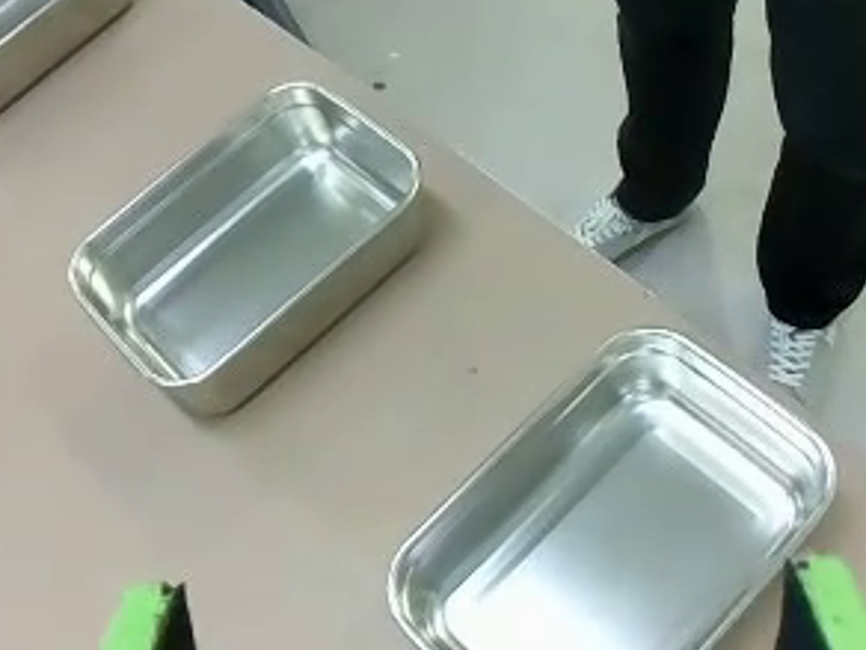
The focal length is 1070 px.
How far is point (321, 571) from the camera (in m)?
0.52
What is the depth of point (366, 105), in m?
0.67
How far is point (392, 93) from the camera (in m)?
1.92
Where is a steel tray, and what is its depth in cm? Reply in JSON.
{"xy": [618, 535], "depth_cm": 49.8}
